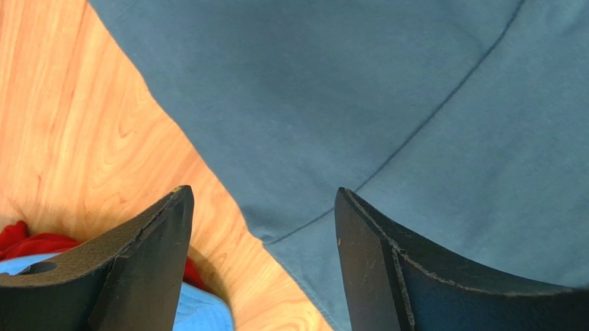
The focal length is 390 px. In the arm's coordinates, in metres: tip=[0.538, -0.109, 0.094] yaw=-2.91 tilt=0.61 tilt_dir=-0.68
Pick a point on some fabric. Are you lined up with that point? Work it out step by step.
Fabric: at (401, 66)
Going straight down, the gripper lands at: (320, 134)
Offset right in the image ≈ 0.037 m
Offset up in the image ≈ 0.041 m
Image right, in the arm's axes = (cos(yaw), sin(yaw)) = (cos(-2.91), sin(-2.91)) = (-0.973, -0.230)
Image up, in the arm's axes = (-sin(yaw), cos(yaw)) = (0.230, -0.973)
Move = offset right * image right + offset up * image up = 0.037 * (-0.973, -0.230) + 0.041 * (0.230, -0.973) = (-0.027, -0.048) m
Target = tip + move = (0.538, -0.109) + (-0.027, -0.048) = (0.511, -0.157) m
Length of the move = sqrt((-0.027)^2 + (-0.048)^2) = 0.055 m
Lined up (within 0.02 m)? 0.055 >= 0.02, so no
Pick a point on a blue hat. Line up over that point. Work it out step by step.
Blue hat: at (203, 325)
Going straight down, the gripper lands at: (320, 134)
Offset right in the image ≈ -0.085 m
Offset up in the image ≈ -0.176 m
Image right, in the arm's axes = (cos(yaw), sin(yaw)) = (cos(-2.91), sin(-2.91)) = (-0.973, -0.230)
Image up, in the arm's axes = (-sin(yaw), cos(yaw)) = (0.230, -0.973)
Move = offset right * image right + offset up * image up = -0.085 * (-0.973, -0.230) + (-0.176) * (0.230, -0.973) = (0.042, 0.191) m
Target = tip + move = (0.538, -0.109) + (0.042, 0.191) = (0.580, 0.082) m
Length of the move = sqrt(0.042^2 + 0.191^2) = 0.196 m
Lined up before the move (within 0.02 m)? 0.196 >= 0.02, so no
